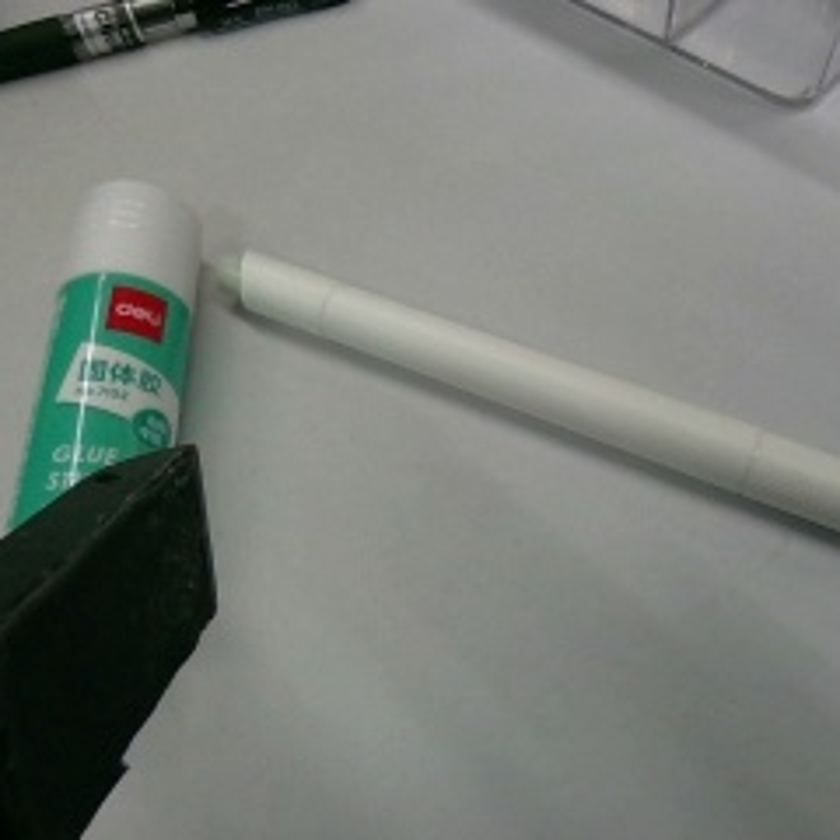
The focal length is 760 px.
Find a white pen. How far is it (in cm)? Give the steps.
Location: (698, 442)
Edge pixels: (555, 422), (575, 366)
Span in pixels = √((575 - 555)² + (422 - 366)²) = 59 px
True span ≈ 1.2 cm
Distance = focal length × true span / span in pixels = 760 × 1.2 / 59 = 15.5 cm
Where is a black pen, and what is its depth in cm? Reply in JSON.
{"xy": [57, 43], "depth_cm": 21.0}
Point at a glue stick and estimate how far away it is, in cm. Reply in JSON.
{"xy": [103, 418], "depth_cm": 13.1}
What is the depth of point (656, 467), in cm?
14.9
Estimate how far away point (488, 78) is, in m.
0.207
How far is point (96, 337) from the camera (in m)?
0.138
